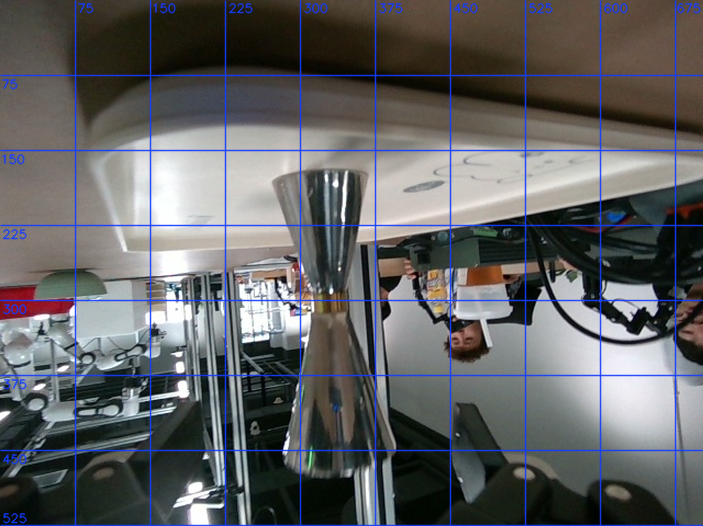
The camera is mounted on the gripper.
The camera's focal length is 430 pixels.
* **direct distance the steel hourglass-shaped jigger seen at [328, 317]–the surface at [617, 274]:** 22.6 cm.
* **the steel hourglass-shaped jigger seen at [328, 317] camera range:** 17.5 cm.
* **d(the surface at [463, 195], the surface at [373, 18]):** 19.4 cm.
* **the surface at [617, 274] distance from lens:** 29.2 cm.
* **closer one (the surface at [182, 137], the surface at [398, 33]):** The surface at [398, 33].
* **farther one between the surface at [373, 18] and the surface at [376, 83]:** The surface at [376, 83].
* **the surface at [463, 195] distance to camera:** 25.4 cm.
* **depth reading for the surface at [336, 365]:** 16.9 cm.
